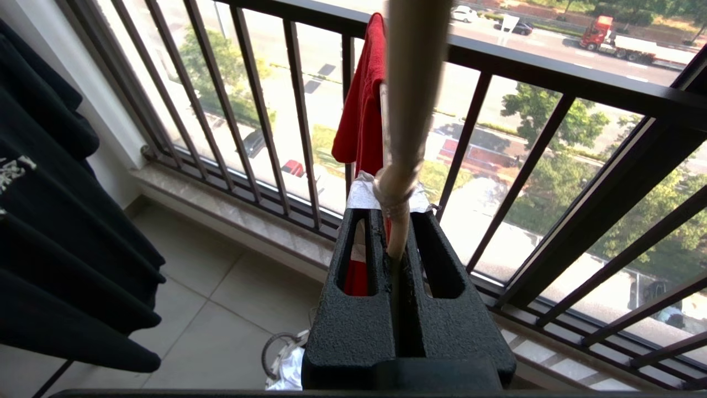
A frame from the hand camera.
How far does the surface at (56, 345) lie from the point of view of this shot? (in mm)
Estimated at 608mm.
